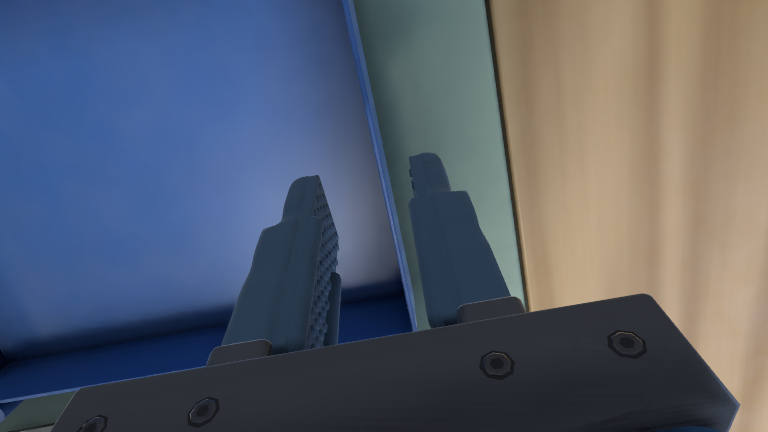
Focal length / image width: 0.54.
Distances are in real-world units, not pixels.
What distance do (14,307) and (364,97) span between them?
1.034 feet

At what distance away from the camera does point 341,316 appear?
0.30 m

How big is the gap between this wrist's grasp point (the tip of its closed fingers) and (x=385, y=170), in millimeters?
101

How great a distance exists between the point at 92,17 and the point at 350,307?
243 millimetres

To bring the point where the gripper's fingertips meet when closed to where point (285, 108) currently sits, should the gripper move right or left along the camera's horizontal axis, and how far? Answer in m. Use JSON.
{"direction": "left", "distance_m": 0.057}

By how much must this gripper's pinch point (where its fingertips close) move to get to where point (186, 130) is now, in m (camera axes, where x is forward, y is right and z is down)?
(0.118, -0.122, -0.049)

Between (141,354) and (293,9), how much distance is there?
262 mm

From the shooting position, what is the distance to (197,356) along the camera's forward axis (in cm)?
29.4

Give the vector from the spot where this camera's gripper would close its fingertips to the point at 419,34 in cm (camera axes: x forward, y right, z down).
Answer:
(10.1, 2.6, -10.3)

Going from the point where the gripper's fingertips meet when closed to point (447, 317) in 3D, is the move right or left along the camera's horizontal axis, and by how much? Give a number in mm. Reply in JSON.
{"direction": "right", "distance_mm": 17}

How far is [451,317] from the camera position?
8.2 centimetres

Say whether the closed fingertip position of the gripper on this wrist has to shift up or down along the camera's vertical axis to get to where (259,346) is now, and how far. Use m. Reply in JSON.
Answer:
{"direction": "down", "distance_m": 0.032}

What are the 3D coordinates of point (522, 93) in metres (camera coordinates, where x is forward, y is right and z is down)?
(0.266, 0.087, -0.077)

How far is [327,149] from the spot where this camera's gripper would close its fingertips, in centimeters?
13.2

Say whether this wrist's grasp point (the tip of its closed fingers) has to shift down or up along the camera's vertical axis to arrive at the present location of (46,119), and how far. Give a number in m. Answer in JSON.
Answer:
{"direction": "up", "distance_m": 0.055}

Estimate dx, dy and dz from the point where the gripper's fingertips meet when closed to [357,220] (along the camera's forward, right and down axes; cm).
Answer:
(14.0, -1.4, 0.9)

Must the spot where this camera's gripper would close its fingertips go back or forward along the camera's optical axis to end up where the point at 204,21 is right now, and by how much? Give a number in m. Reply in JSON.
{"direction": "forward", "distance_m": 0.095}

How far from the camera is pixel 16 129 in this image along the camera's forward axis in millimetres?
272

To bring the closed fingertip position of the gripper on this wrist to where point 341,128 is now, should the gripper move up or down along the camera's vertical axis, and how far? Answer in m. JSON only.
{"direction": "up", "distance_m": 0.050}

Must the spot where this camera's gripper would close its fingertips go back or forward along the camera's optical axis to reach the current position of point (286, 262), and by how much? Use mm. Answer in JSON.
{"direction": "back", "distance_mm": 47}
